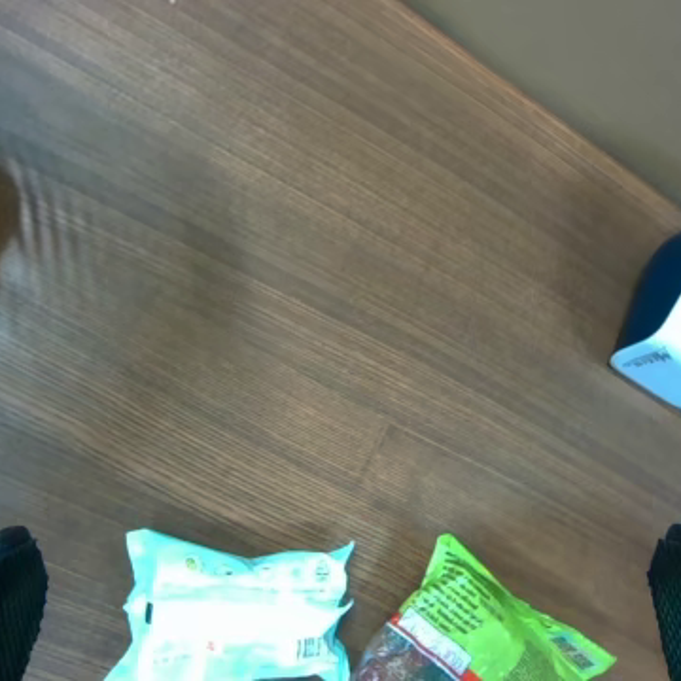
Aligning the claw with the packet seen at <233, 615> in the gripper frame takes 2 inches to the left and 7 inches down.
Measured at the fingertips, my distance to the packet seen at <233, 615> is 10 inches.
